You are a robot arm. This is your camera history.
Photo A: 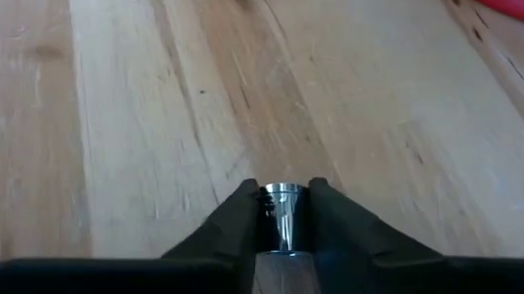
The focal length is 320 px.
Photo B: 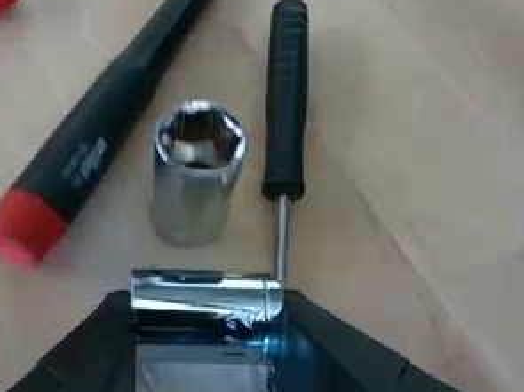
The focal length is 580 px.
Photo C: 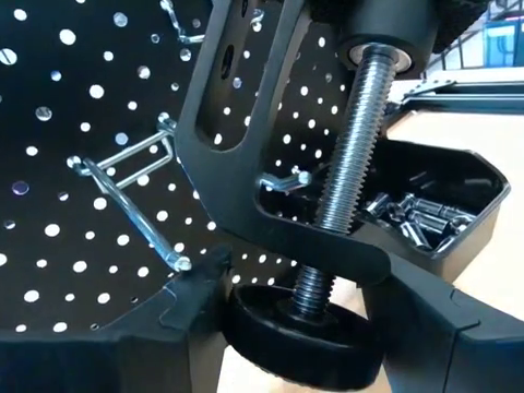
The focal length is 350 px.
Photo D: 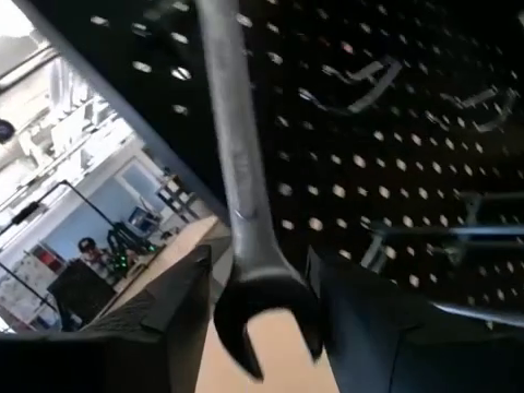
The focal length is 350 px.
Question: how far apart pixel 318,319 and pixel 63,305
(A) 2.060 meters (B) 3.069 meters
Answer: (B) 3.069 meters

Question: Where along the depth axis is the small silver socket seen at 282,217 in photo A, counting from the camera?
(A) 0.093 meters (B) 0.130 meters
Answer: (A) 0.093 meters

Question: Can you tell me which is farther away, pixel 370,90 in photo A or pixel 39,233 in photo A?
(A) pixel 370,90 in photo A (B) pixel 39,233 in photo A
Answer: (A) pixel 370,90 in photo A

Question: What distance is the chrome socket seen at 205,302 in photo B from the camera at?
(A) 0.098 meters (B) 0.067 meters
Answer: (A) 0.098 meters

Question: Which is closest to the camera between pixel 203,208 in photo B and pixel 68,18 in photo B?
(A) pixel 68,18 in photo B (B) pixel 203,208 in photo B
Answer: (B) pixel 203,208 in photo B

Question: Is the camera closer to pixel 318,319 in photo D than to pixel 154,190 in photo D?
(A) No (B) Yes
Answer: (B) Yes

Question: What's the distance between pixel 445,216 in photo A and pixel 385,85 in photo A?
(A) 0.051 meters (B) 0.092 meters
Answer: (A) 0.051 meters

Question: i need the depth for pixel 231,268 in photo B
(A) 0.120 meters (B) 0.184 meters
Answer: (A) 0.120 meters

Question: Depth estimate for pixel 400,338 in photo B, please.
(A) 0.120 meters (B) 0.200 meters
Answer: (A) 0.120 meters

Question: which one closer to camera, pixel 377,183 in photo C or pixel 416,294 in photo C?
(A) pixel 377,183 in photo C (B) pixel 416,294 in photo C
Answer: (B) pixel 416,294 in photo C

